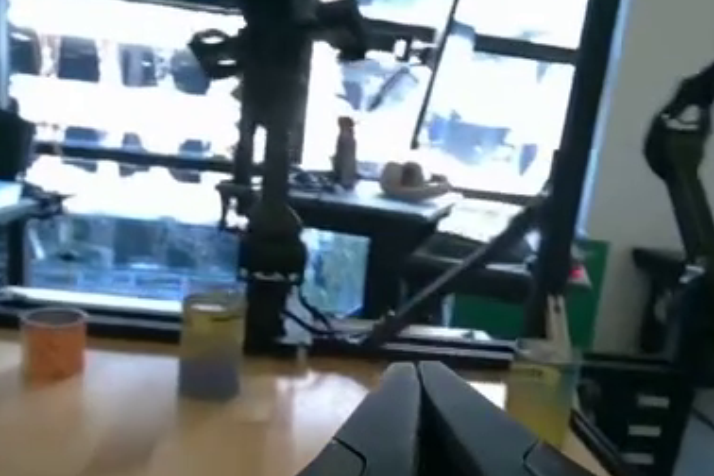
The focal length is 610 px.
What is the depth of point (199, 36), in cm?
61.4
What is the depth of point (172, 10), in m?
3.220
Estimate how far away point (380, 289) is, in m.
1.240
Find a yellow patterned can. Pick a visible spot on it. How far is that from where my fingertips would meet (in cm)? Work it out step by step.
Where the fingertips would meet: pixel (411, 390), depth ≈ 11.0 cm
Yellow patterned can: pixel (544, 369), depth ≈ 58.7 cm
Forward = object depth − fingertip depth = 58.7 − 11.0 = 47.7 cm
Right of the fingertips ≈ 17.3 cm
Down from the fingertips ≈ 6.4 cm
Total distance = √(forward² + right² + down²) = √(47.7² + 17.3² + 6.4²) = 51.1 cm
